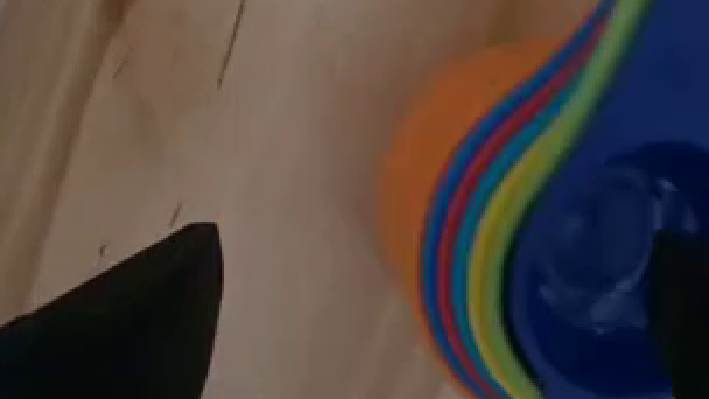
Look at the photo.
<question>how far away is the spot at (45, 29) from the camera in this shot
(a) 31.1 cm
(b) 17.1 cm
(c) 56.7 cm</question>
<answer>(b)</answer>
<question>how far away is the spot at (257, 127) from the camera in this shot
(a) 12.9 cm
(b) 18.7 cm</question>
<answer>(b)</answer>
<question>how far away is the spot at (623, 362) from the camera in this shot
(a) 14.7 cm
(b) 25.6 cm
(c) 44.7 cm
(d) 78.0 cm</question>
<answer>(a)</answer>
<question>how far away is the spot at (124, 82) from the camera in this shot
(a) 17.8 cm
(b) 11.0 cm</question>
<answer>(a)</answer>
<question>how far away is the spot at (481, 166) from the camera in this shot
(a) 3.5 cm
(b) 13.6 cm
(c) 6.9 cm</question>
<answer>(b)</answer>
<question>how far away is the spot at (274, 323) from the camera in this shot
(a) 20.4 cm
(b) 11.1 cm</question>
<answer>(a)</answer>
